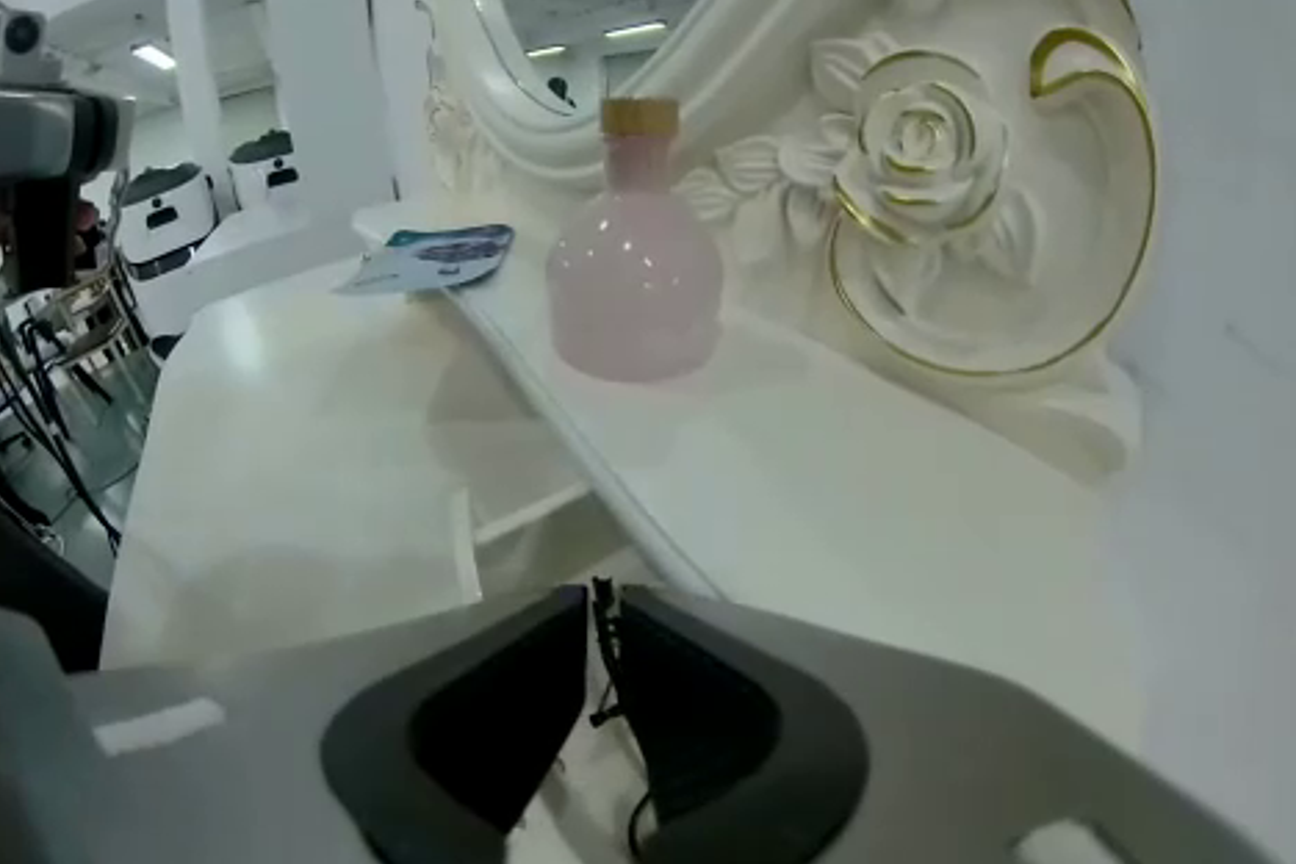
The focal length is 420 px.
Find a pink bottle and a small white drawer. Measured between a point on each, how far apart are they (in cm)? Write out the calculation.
Pink bottle: at (632, 281), depth ~ 15.2 cm
Small white drawer: at (541, 552), depth ~ 18.6 cm
Offset across the image ~ 12.5 cm
Depth offset = 18.6 - 15.2 = 3.4 cm
Distance = sqrt(offset across the image**2 + depth offset**2) = sqrt(12.5**2 + 3.4**2) = 13.0 cm
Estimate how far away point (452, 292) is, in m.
0.256
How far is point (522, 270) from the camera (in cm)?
27.6
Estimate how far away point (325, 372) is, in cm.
34.9
